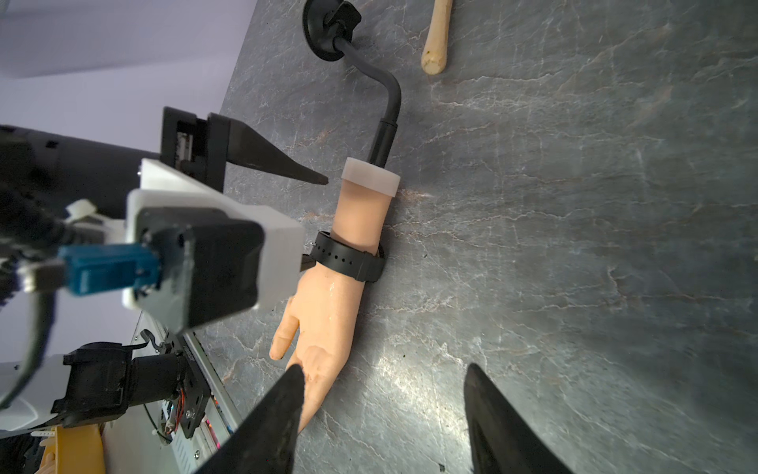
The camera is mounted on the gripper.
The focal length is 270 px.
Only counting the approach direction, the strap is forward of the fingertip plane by 11.5 cm.
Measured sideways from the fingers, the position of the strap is 2.5 cm to the left.
